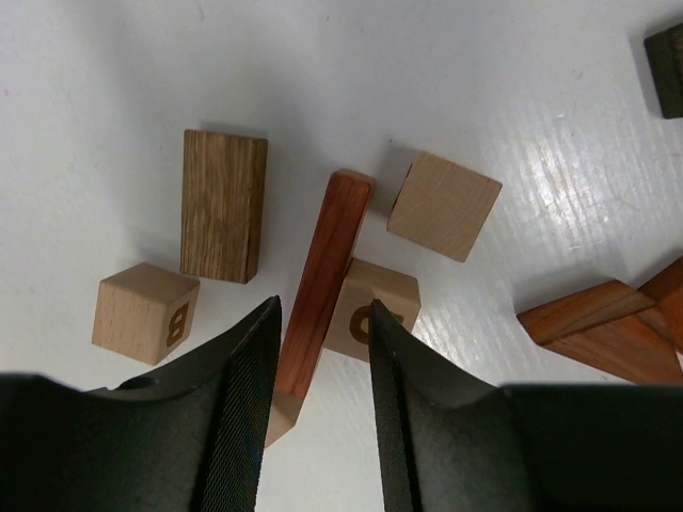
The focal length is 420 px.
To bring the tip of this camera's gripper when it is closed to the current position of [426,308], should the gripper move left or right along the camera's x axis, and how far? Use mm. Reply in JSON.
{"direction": "right", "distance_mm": 43}

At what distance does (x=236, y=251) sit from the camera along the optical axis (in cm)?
16.9

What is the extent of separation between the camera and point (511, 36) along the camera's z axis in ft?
0.489

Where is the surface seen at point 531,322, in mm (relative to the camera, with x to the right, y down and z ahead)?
(76, 25, 164)

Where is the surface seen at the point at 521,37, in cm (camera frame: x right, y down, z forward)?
(6.5, -8.0, 14.9)

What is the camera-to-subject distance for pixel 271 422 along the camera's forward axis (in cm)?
16.9

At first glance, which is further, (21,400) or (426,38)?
(426,38)

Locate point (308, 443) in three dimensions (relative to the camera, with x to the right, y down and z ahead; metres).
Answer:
(-0.015, 0.091, 0.206)

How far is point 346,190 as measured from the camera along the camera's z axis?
0.144 meters

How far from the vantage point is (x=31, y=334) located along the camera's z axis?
0.210m

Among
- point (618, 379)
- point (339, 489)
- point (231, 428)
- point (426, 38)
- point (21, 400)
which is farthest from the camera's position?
point (339, 489)

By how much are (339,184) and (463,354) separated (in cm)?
9.6

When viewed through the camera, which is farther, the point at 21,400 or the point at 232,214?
the point at 232,214

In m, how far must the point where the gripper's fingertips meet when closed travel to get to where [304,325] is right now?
0.014

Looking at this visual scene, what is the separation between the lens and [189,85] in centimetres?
16.8

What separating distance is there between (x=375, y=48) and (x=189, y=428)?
0.475ft

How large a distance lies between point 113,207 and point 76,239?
0.087ft

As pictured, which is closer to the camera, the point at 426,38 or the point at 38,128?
the point at 426,38

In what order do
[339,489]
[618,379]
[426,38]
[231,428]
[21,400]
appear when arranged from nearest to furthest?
[21,400] → [231,428] → [426,38] → [618,379] → [339,489]

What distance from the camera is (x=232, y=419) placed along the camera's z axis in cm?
8.6

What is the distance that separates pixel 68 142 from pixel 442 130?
159 mm

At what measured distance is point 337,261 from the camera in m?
0.150

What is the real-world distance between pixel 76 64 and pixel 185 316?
11.4 cm

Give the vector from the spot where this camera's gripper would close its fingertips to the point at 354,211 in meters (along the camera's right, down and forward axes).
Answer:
(0.011, -0.034, -0.004)

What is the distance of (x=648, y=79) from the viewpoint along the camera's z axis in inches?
5.79

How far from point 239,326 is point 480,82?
123 mm

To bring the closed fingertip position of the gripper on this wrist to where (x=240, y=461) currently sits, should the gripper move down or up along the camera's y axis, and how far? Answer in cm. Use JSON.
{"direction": "down", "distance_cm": 2.8}
